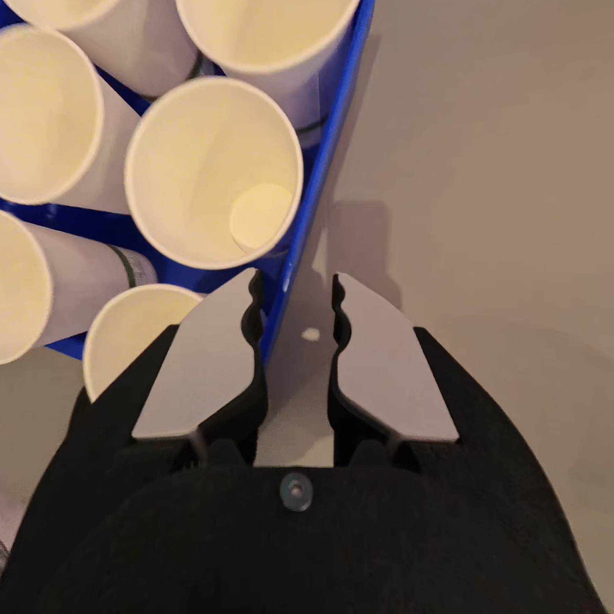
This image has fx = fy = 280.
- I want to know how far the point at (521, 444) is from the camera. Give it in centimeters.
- ~6.3 cm
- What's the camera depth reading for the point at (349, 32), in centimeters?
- ~13.4 cm
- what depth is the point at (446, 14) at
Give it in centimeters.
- ~20.9 cm
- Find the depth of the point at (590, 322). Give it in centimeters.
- ~21.8 cm
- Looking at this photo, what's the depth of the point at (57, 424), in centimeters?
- ~28.8 cm
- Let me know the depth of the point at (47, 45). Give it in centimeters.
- ~14.0 cm
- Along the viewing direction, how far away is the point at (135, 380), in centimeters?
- ~7.2 cm
